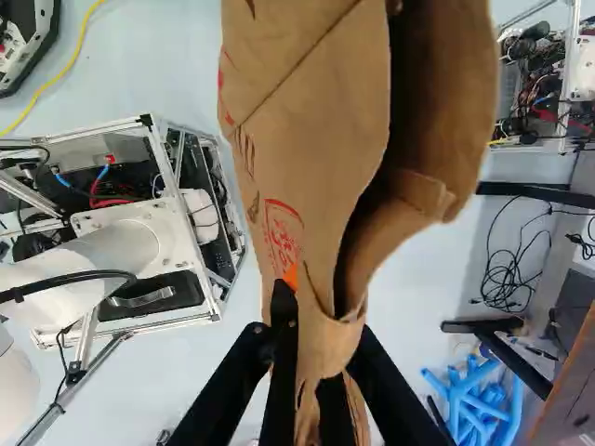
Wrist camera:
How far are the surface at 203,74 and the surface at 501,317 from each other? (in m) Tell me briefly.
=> Just about 2.18 m.
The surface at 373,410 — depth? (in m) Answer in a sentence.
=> It's 0.10 m away.
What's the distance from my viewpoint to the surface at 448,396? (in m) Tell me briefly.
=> Looks like 1.48 m.
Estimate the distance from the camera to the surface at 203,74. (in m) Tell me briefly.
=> About 0.90 m from the camera.
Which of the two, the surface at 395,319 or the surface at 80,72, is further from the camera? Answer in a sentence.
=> That's the surface at 395,319.
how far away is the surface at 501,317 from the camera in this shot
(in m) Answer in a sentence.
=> It's 1.46 m away.
